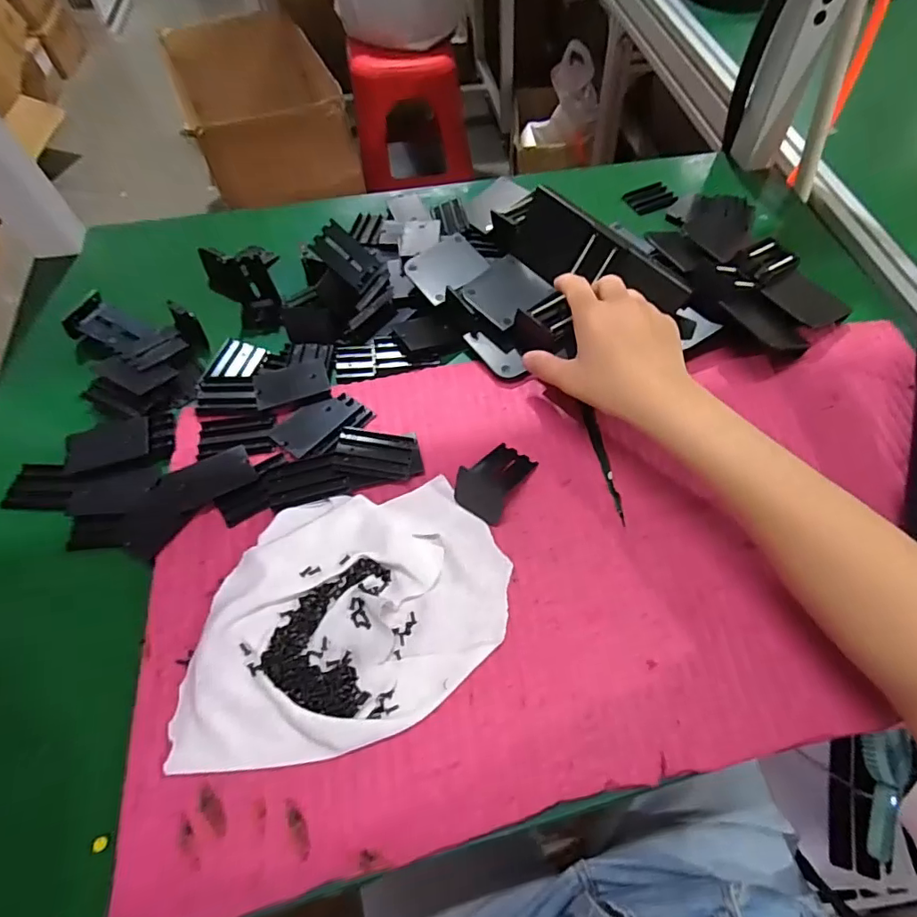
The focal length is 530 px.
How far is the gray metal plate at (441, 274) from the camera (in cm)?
48.5
